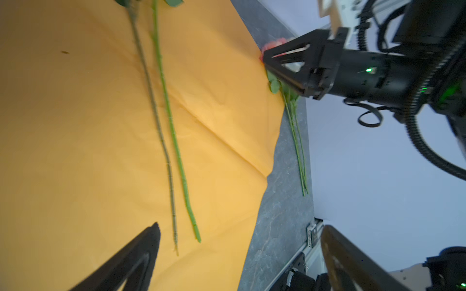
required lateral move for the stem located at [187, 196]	left
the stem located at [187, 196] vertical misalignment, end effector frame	10.4cm down
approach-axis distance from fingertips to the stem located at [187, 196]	14.2cm
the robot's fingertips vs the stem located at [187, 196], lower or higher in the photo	lower
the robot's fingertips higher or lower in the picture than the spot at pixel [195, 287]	higher
